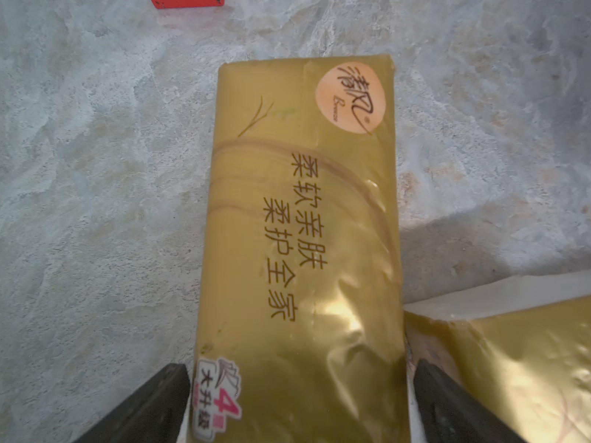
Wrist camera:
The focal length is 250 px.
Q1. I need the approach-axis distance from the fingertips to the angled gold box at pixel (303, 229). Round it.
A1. About 2 centimetres along the axis.

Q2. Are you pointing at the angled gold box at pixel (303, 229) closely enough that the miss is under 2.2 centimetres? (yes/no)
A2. no

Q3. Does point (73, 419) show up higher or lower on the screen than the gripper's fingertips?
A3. Point (73, 419) is lower in the picture.

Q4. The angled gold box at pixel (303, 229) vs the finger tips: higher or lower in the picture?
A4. The angled gold box at pixel (303, 229) is higher in the picture.

